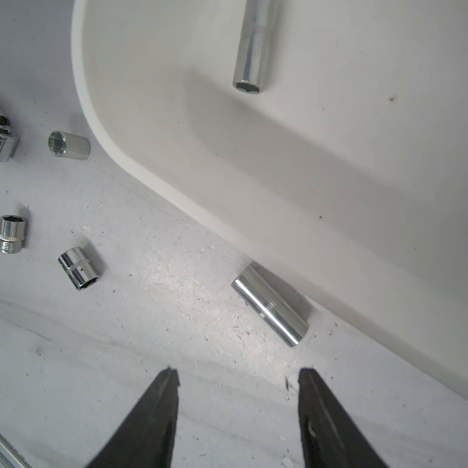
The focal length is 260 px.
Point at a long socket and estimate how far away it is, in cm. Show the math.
Pixel: (270, 304)
Edge pixels: (240, 273), (301, 338)
Size in pixels = sqrt((301 - 240)**2 + (338 - 273)**2) = 89 px
Real size ~ 5.0 cm
Depth = focal length * real size / size in pixels = 260 * 5.0 / 89 = 14.6 cm
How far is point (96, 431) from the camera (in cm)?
21.5
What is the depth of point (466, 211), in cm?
12.6
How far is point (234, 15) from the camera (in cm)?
14.8
